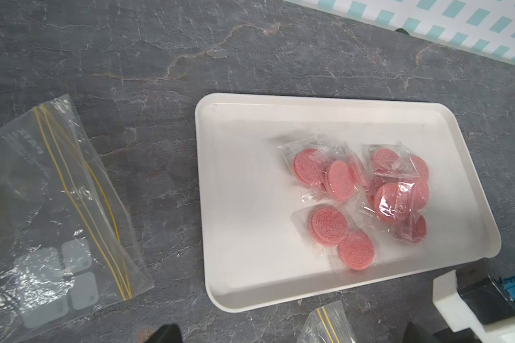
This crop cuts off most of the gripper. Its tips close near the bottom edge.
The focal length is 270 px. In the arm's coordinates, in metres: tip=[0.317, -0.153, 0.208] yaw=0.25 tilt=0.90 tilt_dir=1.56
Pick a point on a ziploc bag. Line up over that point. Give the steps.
Ziploc bag: at (18, 249)
Spot straight below the gripper: (227, 320)
Offset right in the image ~ -0.184 m
Offset up in the image ~ 0.055 m
Image right, in the arm's axes = (cos(yaw), sin(yaw)) = (cos(0.25), sin(0.25)) = (0.969, 0.247)
Image up, in the arm's axes = (-sin(yaw), cos(yaw)) = (-0.247, 0.969)
Move = offset right * image right + offset up * image up = -0.184 * (0.969, 0.247) + 0.055 * (-0.247, 0.969) = (-0.192, 0.008) m
New position = tip + move = (0.317, -0.153) + (-0.192, 0.008) = (0.125, -0.145) m
Length of the move = sqrt((-0.192)**2 + 0.008**2) = 0.192 m
Lined up already (within 0.02 m)? 0.192 >= 0.02, so no
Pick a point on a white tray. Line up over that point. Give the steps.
White tray: at (265, 267)
Spot straight below the gripper: (227, 320)
Offset right in the image ~ 0.035 m
Offset up in the image ~ 0.047 m
Image right, in the arm's axes = (cos(yaw), sin(yaw)) = (cos(0.25), sin(0.25)) = (0.969, 0.247)
Image up, in the arm's axes = (-sin(yaw), cos(yaw)) = (-0.247, 0.969)
Move = offset right * image right + offset up * image up = 0.035 * (0.969, 0.247) + 0.047 * (-0.247, 0.969) = (0.022, 0.054) m
New position = tip + move = (0.317, -0.153) + (0.022, 0.054) = (0.339, -0.099) m
Length of the move = sqrt(0.022**2 + 0.054**2) = 0.058 m
Lined up already (within 0.02 m)? 0.058 >= 0.02, so no
